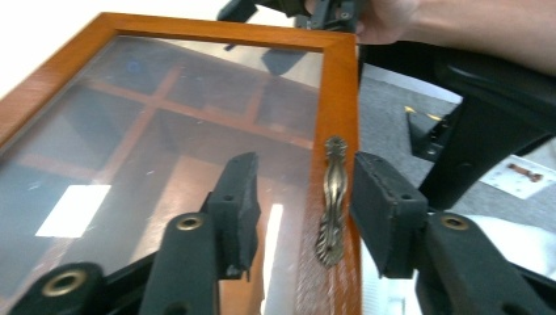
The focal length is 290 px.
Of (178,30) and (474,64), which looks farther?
(474,64)

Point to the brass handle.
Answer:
(335, 197)

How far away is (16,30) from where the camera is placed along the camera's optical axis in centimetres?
27.0

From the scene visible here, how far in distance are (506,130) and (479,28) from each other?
0.136 meters

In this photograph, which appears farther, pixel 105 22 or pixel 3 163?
pixel 105 22

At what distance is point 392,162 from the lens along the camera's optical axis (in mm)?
1210

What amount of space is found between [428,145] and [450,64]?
110.5 centimetres

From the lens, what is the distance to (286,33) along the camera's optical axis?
0.213 meters

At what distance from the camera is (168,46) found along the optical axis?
0.216 metres

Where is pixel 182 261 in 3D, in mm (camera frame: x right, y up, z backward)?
(-20, -22, -59)

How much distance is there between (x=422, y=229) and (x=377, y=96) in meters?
1.509

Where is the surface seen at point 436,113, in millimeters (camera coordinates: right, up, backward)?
(839, 235, -1505)

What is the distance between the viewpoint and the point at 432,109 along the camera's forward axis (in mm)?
1521

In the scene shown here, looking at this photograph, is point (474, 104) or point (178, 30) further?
point (474, 104)

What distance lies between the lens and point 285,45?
20.9 cm

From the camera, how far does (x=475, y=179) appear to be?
1.350 ft

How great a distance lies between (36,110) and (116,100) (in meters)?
0.045

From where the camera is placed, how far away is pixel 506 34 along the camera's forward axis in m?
0.294
